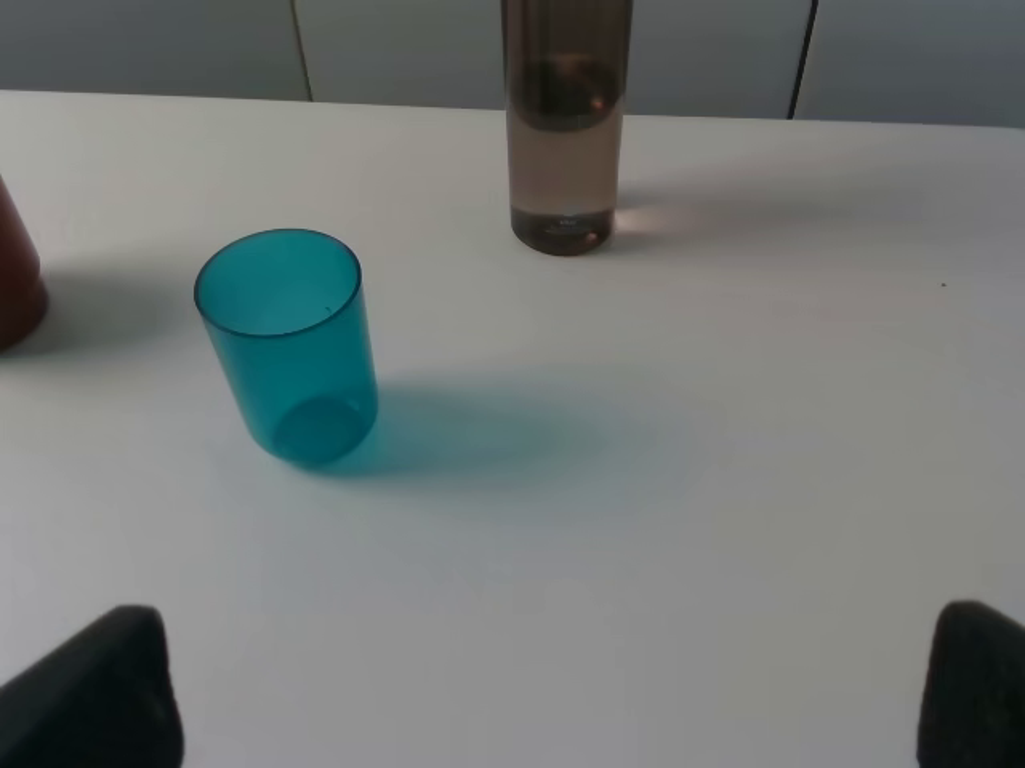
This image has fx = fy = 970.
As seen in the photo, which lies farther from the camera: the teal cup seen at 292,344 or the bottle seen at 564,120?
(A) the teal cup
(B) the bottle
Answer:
(B) the bottle
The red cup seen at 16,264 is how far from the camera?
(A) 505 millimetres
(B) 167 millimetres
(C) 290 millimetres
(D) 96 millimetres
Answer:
(A) 505 millimetres
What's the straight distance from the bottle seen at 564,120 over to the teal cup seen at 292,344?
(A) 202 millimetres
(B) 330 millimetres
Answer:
(A) 202 millimetres
